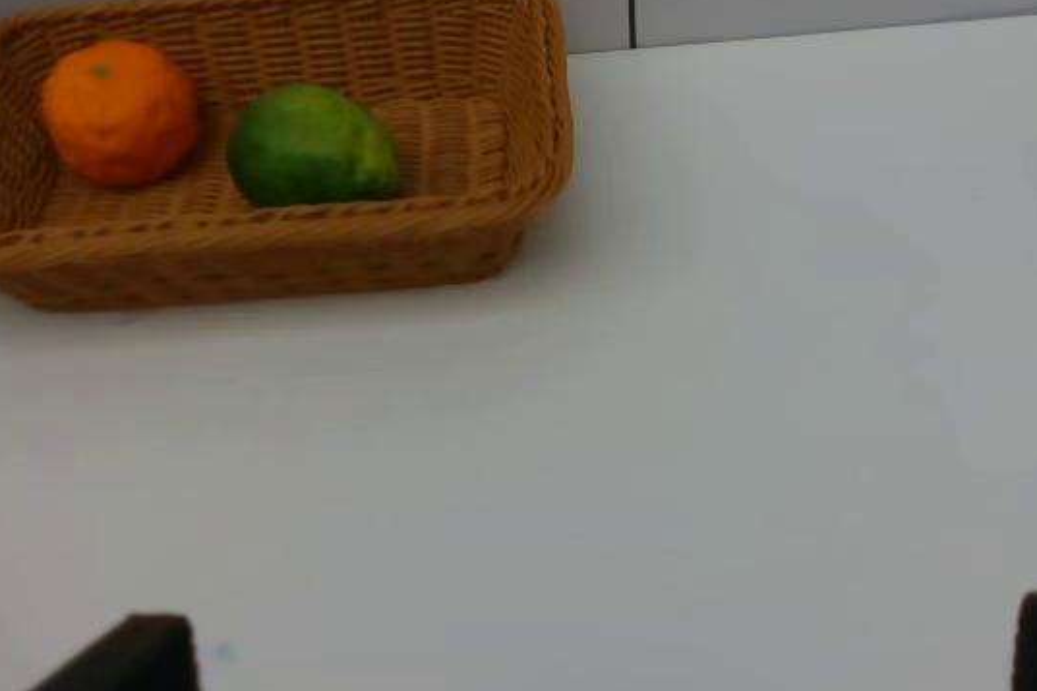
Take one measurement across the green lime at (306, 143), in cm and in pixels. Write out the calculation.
Real span ~ 7.7 cm
Edge pixels: (229, 148), (393, 139)
Span in the image = sqrt((393 - 229)**2 + (148 - 139)**2) = 164 px
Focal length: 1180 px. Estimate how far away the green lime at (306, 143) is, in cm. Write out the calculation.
Depth = focal length * real span / span in the image = 1180 * 7.7 / 164 = 55.4 cm
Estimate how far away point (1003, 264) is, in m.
0.561
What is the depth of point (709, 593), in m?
0.443
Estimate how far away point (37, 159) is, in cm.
62.6
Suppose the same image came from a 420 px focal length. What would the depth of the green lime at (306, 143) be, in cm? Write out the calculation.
Depth = focal length * real span / span in the image = 420 * 7.7 / 164 = 19.7 cm
